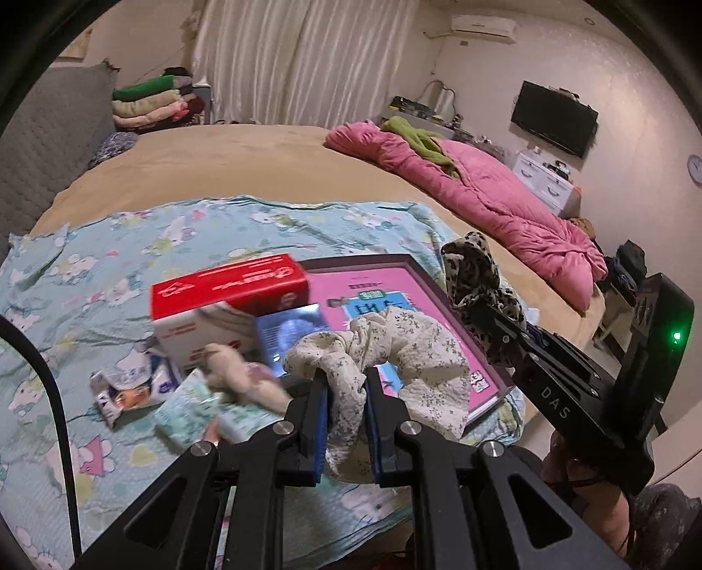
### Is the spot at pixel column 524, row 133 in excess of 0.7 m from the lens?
Yes.

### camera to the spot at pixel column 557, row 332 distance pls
About 48.2 cm.

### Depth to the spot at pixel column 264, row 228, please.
About 50.4 cm.

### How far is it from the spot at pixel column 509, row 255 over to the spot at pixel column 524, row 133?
About 203.5 cm.

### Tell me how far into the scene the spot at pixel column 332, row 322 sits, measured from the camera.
About 36.0 cm.

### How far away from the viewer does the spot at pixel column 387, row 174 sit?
About 95.6 cm.

